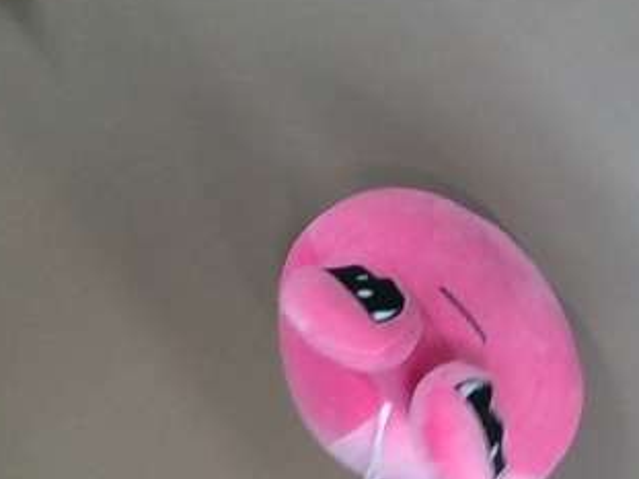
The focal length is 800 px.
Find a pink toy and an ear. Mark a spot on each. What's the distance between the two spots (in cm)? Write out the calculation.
Pink toy: pixel (430, 362), depth ≈ 36.9 cm
Ear: pixel (354, 315), depth ≈ 33.0 cm
Difference in the image plane ≈ 3.9 cm
Depth difference = 36.9 − 33.0 = 3.9 cm
Total distance = √(difference in the image plane² + depth difference²) = √(3.9² + 3.9²) = 5.5 cm
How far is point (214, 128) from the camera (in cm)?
54.4
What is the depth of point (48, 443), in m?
0.593
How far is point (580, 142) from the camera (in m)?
0.486
